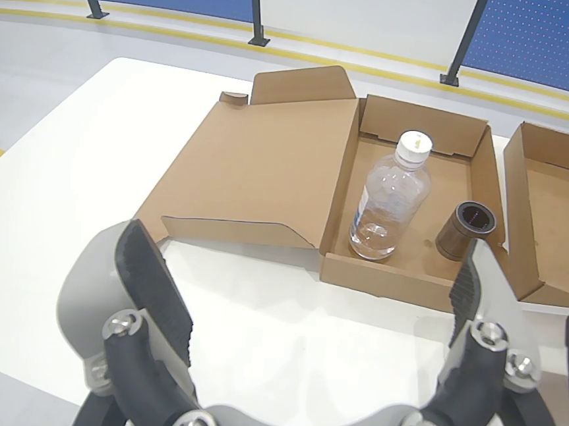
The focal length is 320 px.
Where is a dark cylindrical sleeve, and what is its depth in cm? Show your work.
Location: (467, 230)
Edge pixels: (438, 251), (487, 208)
Span in pixels = sqrt((487 - 438)^2 + (251 - 208)^2) = 65 px
True span: about 8.2 cm
Depth = focal length * true span / span in pixels = 320 * 8.2 / 65 = 40.4 cm
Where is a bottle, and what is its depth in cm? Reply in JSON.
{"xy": [393, 198], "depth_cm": 32.2}
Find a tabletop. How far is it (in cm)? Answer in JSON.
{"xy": [60, 193], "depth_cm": 45.9}
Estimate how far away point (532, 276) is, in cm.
36.2
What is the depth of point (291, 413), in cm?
31.7
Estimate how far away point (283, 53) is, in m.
2.277
